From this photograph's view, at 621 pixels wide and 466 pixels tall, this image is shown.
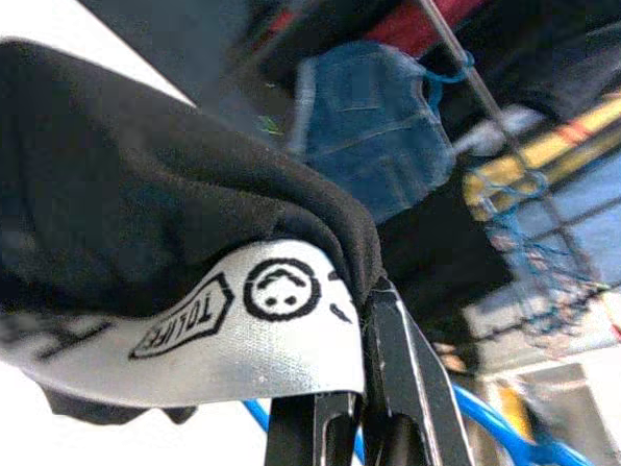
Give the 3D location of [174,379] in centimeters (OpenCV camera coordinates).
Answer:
(-2.3, 2.5, 7.2)

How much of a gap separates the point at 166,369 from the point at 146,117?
0.055m

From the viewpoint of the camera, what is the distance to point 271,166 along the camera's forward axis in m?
0.085

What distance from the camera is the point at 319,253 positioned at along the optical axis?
3.15 inches

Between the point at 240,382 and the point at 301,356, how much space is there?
0.010 m

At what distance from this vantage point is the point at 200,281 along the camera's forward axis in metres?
0.088

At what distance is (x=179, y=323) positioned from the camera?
8.3 cm

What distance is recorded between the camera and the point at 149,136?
0.303ft

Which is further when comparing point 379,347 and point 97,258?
point 97,258

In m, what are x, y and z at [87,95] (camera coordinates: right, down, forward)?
(-0.051, -0.031, 0.096)

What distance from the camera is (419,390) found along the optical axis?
0.067 m

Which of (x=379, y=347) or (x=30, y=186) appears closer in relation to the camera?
(x=379, y=347)

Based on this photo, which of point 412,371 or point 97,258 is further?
point 97,258

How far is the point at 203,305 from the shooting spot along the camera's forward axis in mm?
78

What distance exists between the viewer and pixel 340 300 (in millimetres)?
74

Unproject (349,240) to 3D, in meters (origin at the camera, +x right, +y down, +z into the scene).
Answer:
(0.008, 0.001, 0.082)

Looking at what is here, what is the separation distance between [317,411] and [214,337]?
2.1 cm

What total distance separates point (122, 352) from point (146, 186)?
0.038 m

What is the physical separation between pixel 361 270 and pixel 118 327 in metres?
0.066

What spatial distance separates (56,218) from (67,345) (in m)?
0.033

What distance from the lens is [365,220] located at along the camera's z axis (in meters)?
0.089
